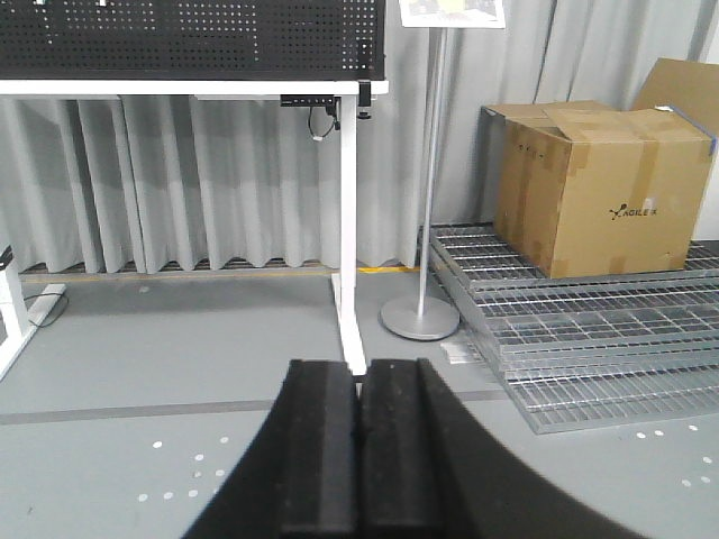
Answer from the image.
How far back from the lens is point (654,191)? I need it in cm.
It's about 173.7 cm away.
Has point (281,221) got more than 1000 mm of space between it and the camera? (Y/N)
Y.
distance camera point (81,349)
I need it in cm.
Maybe 176.3 cm.
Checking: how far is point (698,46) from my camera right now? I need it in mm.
Close to 2124 mm.
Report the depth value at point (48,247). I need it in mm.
About 2128 mm from the camera.
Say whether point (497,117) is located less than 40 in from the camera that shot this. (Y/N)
N.
